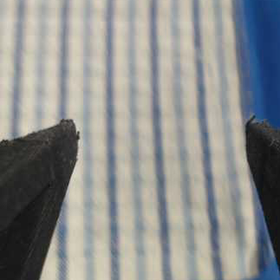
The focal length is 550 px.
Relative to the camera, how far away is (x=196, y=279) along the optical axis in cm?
28.4

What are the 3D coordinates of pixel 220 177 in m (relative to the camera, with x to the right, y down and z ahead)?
(0.045, 0.021, 0.307)

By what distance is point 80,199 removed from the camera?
0.970ft

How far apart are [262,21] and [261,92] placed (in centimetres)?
5.1

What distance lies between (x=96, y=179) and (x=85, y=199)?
0.041ft

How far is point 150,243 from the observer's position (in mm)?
289

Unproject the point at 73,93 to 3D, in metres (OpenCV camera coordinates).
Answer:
(-0.038, -0.027, 0.318)

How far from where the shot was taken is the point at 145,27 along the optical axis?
1.109 ft

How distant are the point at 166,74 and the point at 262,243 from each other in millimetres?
111

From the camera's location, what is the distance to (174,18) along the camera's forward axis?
1.122ft

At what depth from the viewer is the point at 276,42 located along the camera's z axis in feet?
1.122

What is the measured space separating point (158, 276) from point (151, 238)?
0.065 feet

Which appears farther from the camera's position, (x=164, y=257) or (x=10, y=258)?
(x=164, y=257)

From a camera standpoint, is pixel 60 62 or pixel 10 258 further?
pixel 60 62

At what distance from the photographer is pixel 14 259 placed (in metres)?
0.125

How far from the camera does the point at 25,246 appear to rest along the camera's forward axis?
0.420 ft
